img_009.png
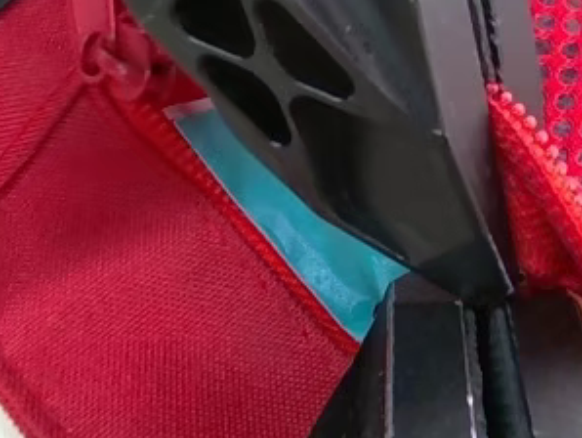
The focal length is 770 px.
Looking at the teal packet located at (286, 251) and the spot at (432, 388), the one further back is the teal packet located at (286, 251).
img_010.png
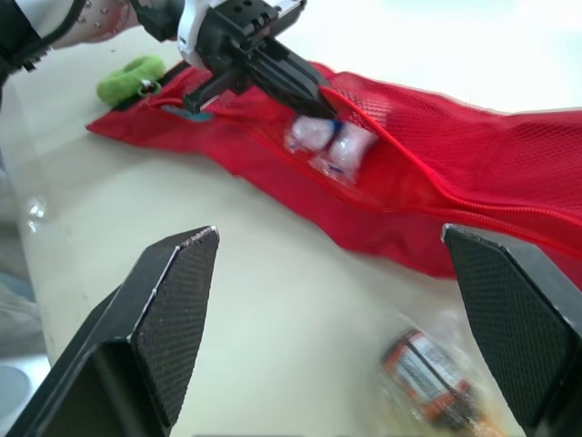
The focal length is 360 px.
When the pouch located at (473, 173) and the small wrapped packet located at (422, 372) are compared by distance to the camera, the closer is the small wrapped packet.
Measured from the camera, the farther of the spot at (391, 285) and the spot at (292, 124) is the spot at (292, 124).
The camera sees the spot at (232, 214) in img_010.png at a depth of 28.1 cm.
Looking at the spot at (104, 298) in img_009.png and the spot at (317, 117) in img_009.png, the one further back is the spot at (104, 298) in img_009.png.
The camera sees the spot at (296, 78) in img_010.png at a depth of 25.9 cm.
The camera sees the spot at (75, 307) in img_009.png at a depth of 11.3 cm.
